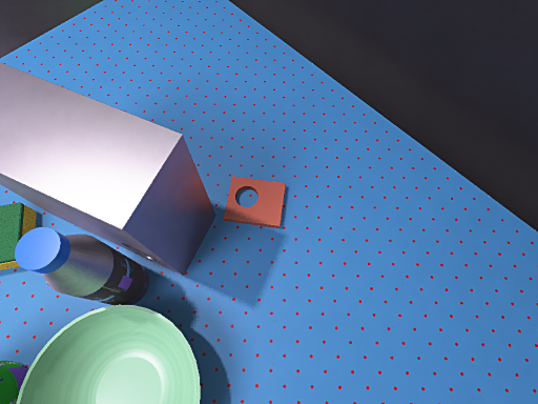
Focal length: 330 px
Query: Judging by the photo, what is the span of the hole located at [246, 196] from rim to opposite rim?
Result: 0.028 m
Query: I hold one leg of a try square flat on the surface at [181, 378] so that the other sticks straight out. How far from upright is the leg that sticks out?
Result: 43°
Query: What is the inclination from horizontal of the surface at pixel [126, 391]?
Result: 0°
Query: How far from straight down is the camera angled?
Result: 23°
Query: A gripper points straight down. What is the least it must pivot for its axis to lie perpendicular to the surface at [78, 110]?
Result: 0°
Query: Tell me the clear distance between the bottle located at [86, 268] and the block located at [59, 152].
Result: 0.008 m
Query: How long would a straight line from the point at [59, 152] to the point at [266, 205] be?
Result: 0.220 m
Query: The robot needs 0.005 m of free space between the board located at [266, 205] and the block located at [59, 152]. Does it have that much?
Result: yes
